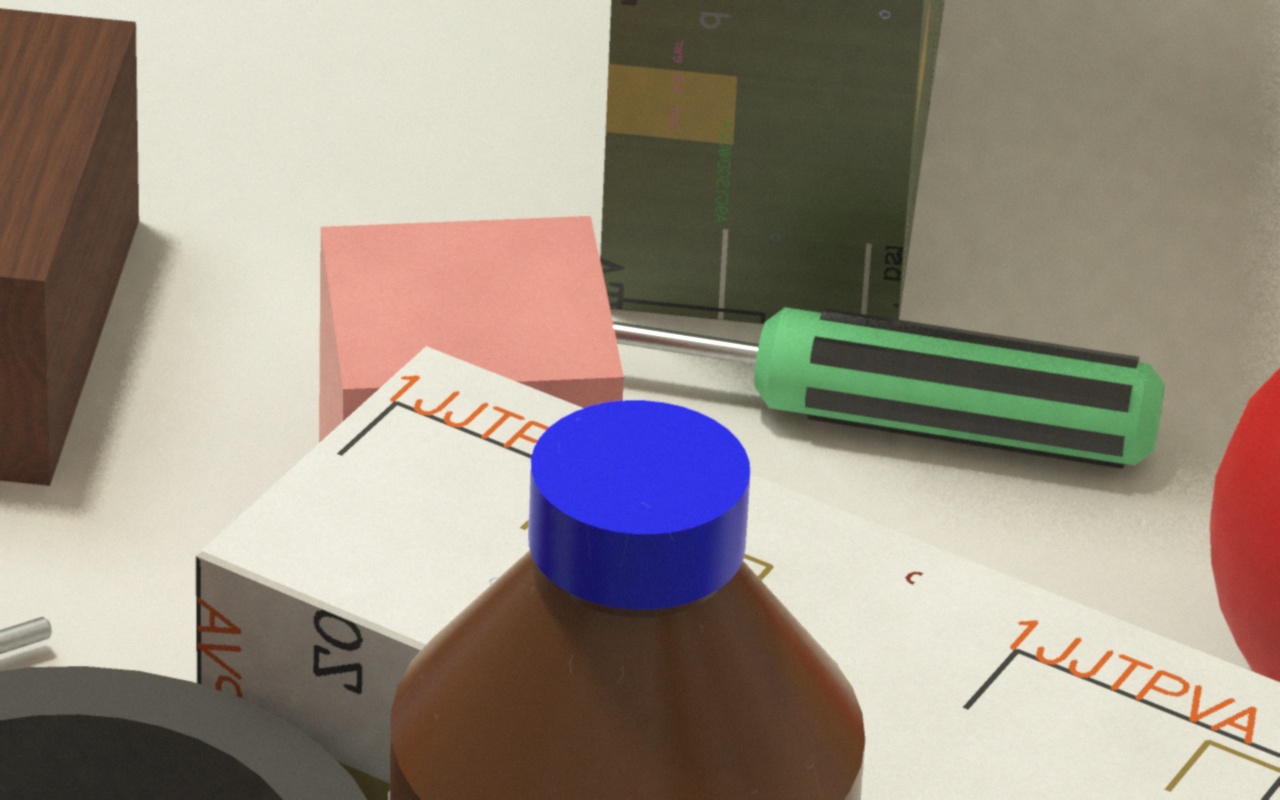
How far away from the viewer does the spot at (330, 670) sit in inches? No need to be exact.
36 inches
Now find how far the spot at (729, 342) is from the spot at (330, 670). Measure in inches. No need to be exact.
7 inches
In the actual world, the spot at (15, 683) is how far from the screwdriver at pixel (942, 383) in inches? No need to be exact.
8 inches
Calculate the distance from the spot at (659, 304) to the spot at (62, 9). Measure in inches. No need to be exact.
6 inches
